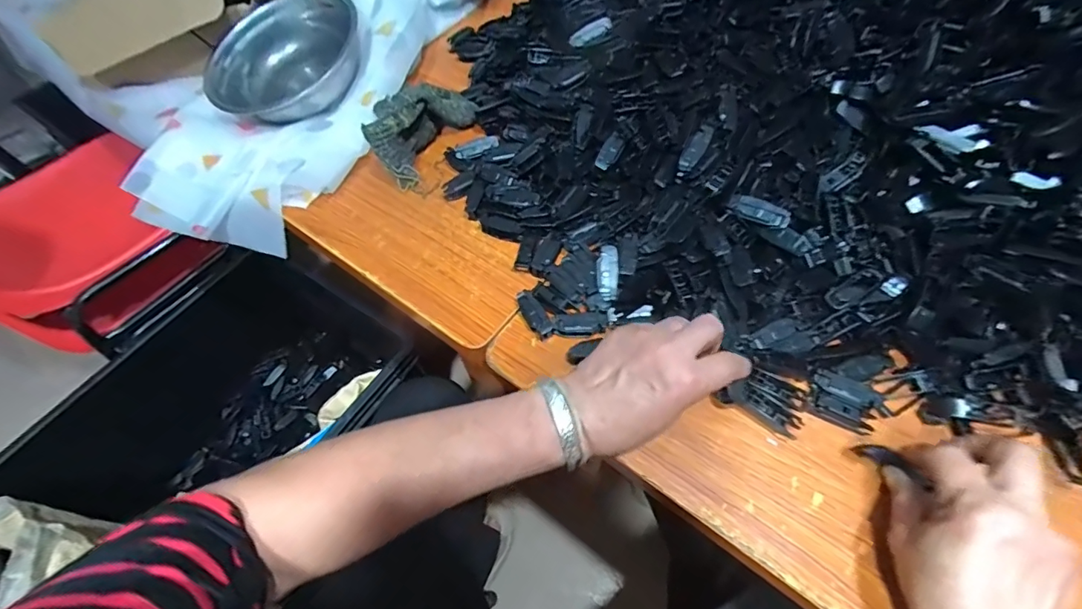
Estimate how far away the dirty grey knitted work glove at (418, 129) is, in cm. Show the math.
Edges: (459, 93), (387, 170)
Physical span ≈ 12.0 cm
Span in pixels = √((459 − 387)² + (170 − 93)²) = 105 px
Focal length ≈ 480 px
Distance from the camera = focal length × physical span / span in pixels = 480 × 12.0 / 105 = 54.9 cm
